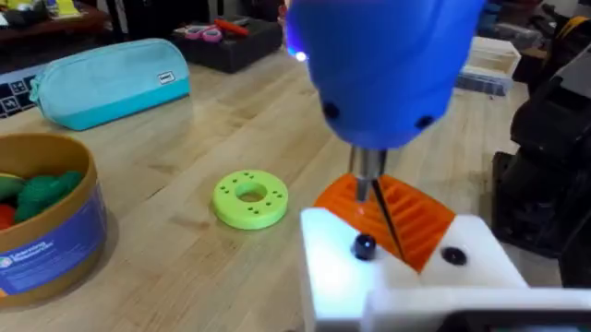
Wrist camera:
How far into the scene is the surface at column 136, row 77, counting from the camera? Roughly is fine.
It's 54 centimetres away.
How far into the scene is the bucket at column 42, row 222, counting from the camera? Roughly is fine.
It's 25 centimetres away.
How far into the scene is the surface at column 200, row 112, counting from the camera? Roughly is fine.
It's 58 centimetres away.
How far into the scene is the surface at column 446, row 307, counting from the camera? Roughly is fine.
It's 7 centimetres away.
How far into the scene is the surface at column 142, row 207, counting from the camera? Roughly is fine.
It's 39 centimetres away.
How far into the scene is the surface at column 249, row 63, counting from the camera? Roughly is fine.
It's 78 centimetres away.
